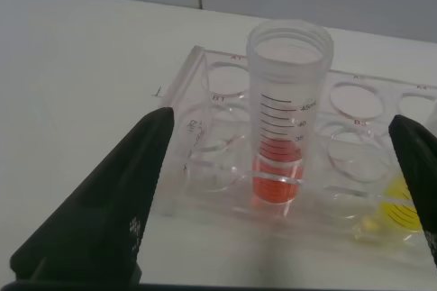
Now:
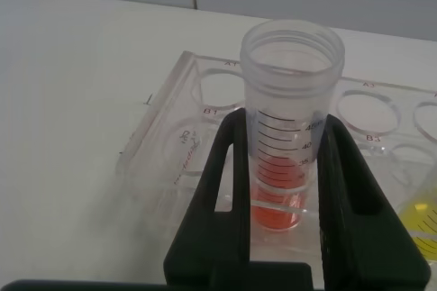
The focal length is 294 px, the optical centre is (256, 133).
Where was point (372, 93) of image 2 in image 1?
[361, 84]
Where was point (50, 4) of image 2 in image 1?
[67, 3]
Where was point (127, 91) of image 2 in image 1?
[143, 81]
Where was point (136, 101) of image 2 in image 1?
[151, 89]
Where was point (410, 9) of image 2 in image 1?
[396, 11]
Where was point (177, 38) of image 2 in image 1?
[185, 34]
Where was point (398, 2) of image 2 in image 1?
[386, 4]
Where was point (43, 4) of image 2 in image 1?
[60, 3]
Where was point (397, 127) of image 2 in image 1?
[383, 113]
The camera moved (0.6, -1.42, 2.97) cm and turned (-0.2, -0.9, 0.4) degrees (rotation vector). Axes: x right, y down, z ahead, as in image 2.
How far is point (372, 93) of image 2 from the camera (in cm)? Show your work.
Match in image 1: (361, 84)
Lens distortion: small
With the camera's turn undone = (361, 84) rotated by (0.2, 0.9, -0.4) degrees = (366, 82)
Disparity in y = 82 − 93 = -11 px
Pixels from centre = 82 − 133 = -51 px
Depth = (focal length × move down − pixels from centre × move ahead) / disparity = (294 × (-1.42) − (-51) × 2.97) / (-11) = (-417.48 − (-151.47)) / (-11) = -266.01 / (-11) = 24.2 cm
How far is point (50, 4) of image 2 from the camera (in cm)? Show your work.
Match in image 1: (67, 3)
Lens distortion: small
With the camera's turn undone = (67, 3) rotated by (0.2, 0.9, -0.4) degrees = (72, 4)
Disparity in x = 72 − 50 = 22 px
Pixels from centre = 72 − 256 = -184 px
Depth = (focal length × move right − pixels from centre × move ahead) / disparity = (294 × 0.6 − (-184) × 2.97) / 22 = (176.4 − (-546.48)) / 22 = 722.88 / 22 = 32.9 cm
